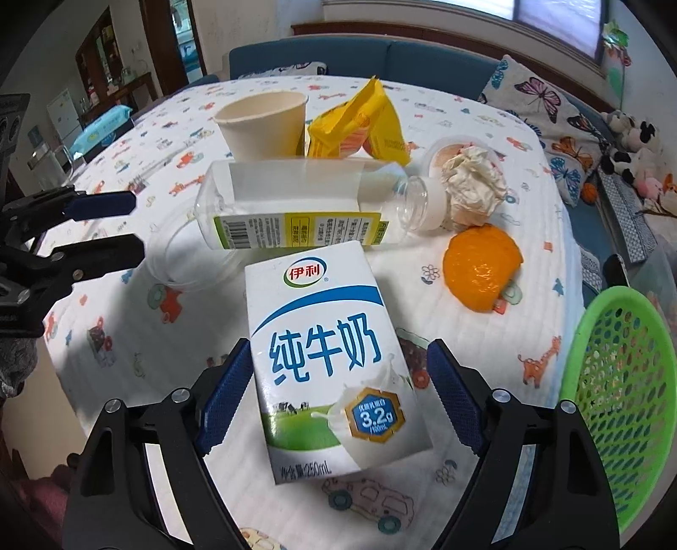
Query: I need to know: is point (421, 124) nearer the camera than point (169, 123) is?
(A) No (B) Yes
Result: (B)
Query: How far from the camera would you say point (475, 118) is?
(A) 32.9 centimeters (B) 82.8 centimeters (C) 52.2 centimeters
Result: (A)
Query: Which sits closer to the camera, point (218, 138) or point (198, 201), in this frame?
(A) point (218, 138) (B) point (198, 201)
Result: (B)
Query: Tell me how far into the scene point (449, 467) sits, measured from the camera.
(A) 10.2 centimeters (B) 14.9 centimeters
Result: (A)
